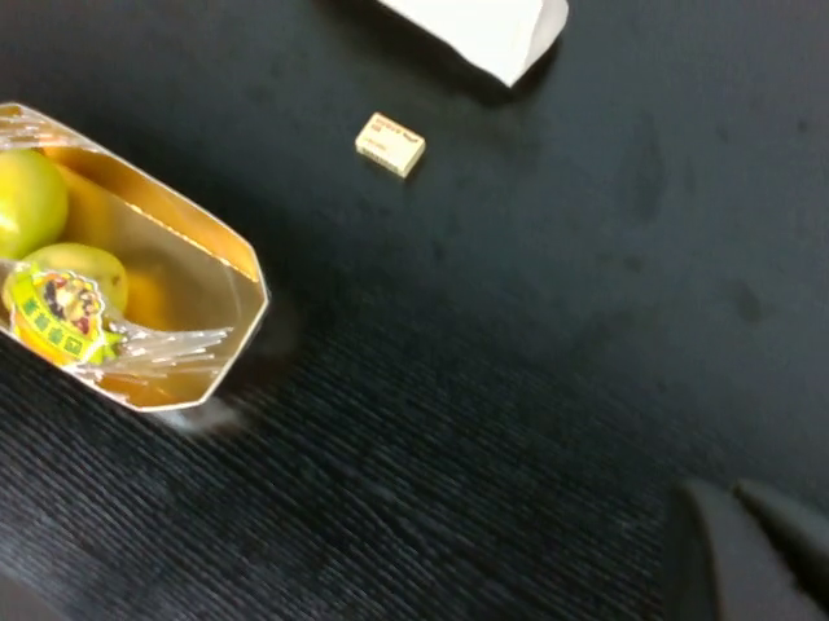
**How wide should I open the fingers to get around the eraser? Answer in a sentence.**
For the eraser, the width is 2.4 centimeters.

**So how long's the eraser? Answer in a sentence.**
The real-world length of the eraser comes to approximately 3.4 centimeters.

